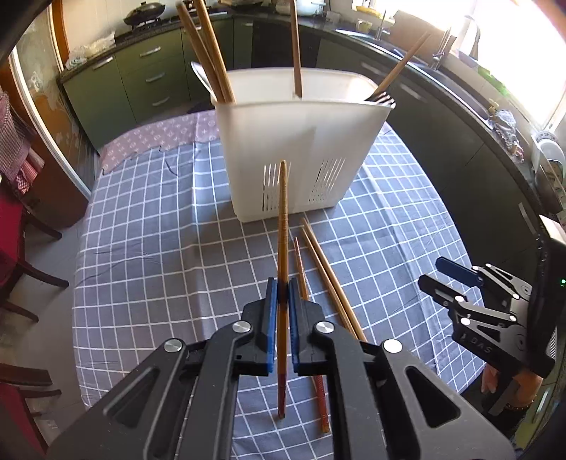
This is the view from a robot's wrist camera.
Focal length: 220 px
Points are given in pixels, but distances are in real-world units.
How far do you reckon the spot at (179, 192) is from the spot at (134, 122)? Roughly is fine. Reply in plain English.
Answer: Straight-line distance, the spot at (179, 192) to the spot at (134, 122): 63 in.
I'm trying to tell which is farther from the camera, the spot at (326, 370) or the spot at (444, 140). Reply in plain English.
Answer: Of the spot at (326, 370) and the spot at (444, 140), the one sitting further away is the spot at (444, 140).
Give me the range from the camera to the spot at (134, 122). Roughly is fine. Reply in plain English.
Answer: Measured from the camera, the spot at (134, 122) is 49 in away.
is the spot at (179, 192) closer than 17 in to the camera
Answer: yes
Is the spot at (132, 217) less than 17 in from the camera?
Answer: yes
At what distance from the camera does the spot at (379, 195) appear? Roughly is fine. Reply in plain English.
Answer: The photo places the spot at (379, 195) at a depth of 12 in.
